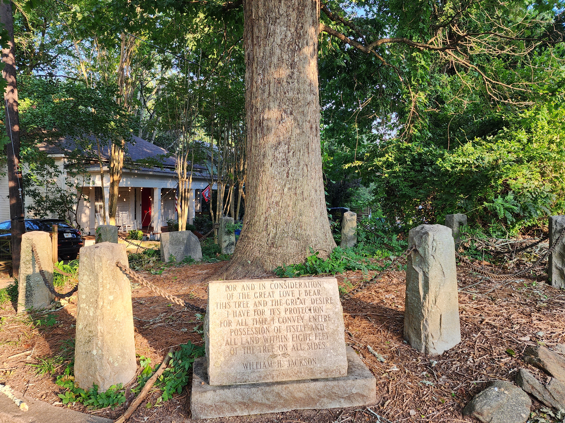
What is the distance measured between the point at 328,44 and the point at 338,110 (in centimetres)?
289

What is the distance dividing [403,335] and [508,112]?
7.32 metres

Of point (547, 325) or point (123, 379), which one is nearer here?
point (123, 379)

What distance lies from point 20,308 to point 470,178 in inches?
329

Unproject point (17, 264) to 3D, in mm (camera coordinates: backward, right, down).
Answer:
(-8508, -6154, 1224)

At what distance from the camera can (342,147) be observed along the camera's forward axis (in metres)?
14.0

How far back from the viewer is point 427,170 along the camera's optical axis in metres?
9.13

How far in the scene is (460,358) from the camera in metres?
3.54

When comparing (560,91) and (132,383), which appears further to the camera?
(560,91)

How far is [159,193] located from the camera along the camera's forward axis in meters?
22.3

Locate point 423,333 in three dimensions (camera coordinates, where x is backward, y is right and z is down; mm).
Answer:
(-3636, 1362, 1179)

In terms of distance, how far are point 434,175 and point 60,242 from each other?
13440mm

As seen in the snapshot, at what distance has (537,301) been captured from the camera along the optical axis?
476cm

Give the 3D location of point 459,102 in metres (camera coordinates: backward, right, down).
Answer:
(-9.92, 4.70, -2.92)

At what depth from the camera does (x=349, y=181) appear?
2524cm

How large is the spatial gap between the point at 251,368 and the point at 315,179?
368 centimetres

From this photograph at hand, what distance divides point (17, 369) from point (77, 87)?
11546 millimetres

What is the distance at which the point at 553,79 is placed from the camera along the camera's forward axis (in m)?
8.47

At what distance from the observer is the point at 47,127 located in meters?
12.7

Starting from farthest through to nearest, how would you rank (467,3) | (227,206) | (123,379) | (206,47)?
(227,206)
(206,47)
(467,3)
(123,379)

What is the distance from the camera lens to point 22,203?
8571mm

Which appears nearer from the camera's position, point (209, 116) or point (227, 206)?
point (209, 116)

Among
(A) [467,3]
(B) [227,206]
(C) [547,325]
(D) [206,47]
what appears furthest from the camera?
(B) [227,206]
